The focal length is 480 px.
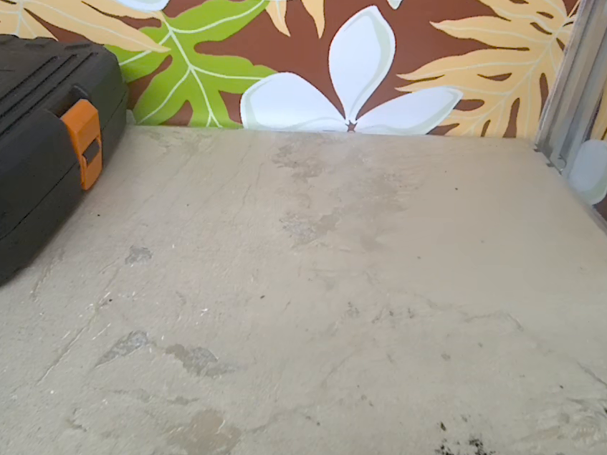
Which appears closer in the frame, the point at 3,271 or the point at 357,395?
the point at 357,395

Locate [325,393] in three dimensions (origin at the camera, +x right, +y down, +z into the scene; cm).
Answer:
(1.1, 7.7, 24.3)

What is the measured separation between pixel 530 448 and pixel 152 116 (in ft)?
1.40

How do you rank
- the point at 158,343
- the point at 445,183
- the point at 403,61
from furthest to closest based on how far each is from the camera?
the point at 403,61, the point at 445,183, the point at 158,343

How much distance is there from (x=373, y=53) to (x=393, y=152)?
101 mm

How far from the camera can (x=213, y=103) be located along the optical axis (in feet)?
1.62

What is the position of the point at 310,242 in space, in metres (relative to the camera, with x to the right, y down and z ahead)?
(0.005, 0.009, 0.335)

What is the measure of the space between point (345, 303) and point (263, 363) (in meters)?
0.06

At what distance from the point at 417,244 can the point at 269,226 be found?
10.6 centimetres

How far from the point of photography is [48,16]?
44.3 centimetres

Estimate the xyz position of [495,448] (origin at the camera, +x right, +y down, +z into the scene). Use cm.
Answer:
(8.9, 9.5, 22.4)

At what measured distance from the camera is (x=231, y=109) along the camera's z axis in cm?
49.8

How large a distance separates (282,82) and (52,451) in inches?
14.40

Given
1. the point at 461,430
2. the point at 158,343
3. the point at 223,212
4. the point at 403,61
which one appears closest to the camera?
the point at 461,430

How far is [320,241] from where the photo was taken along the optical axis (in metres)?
0.34

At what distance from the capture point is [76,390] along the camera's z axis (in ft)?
0.78

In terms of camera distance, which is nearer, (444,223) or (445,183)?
(444,223)

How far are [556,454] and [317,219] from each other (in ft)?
0.65

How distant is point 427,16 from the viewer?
0.46 metres

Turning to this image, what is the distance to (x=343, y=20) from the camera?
17.95 inches

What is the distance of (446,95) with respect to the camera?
1.645 feet

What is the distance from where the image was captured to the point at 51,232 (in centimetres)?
31.5
